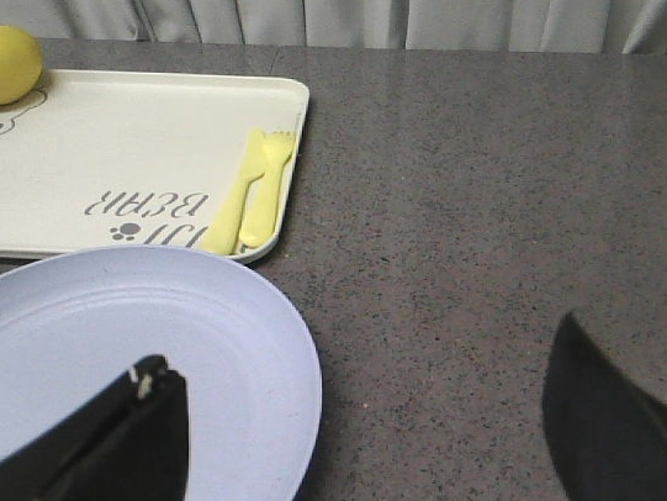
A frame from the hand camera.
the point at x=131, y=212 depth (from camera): 443 mm
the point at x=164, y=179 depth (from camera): 473 mm
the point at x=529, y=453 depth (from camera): 297 mm
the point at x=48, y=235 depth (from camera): 425 mm
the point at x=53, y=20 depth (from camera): 690 mm
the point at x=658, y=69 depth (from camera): 619 mm
